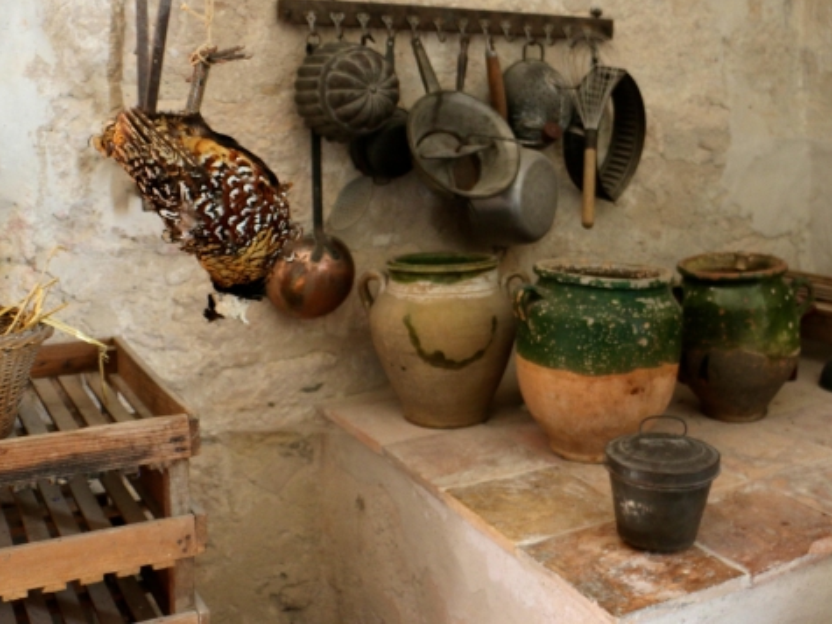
| the copper ladle near (312,263) camera distance (m) | 2.07 |
| the glazed clay pot near (596,351) distance from lens (m) | 1.89 |
| the hanging saucepan near (522,193) depth from viewpoint (m) | 2.12 |
| point (162,156) depth (from camera) (m) | 1.68 |
| camera-to-beige clay pot near (440,333) distance (m) | 2.01 |
| measured depth of point (293,79) (m) | 2.09 |
| the hanging saucepan near (522,193) distance from point (162,156) (m) | 0.65 |
| real distance the glazed clay pot near (596,351) to the copper ladle near (312,263) (m) | 0.47 |
